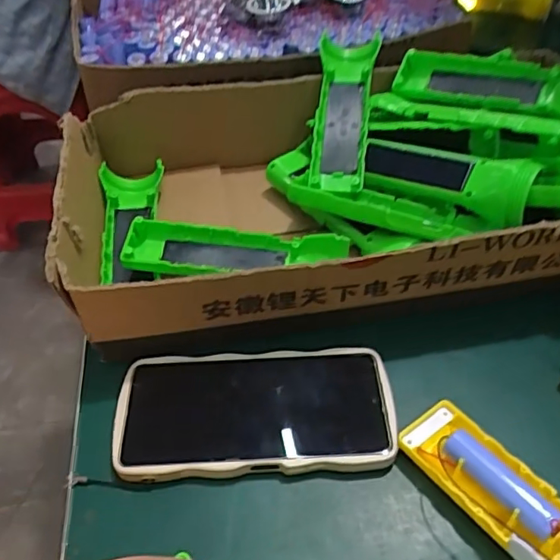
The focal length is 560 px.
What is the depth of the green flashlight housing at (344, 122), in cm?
47.4
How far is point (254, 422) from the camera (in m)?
0.345
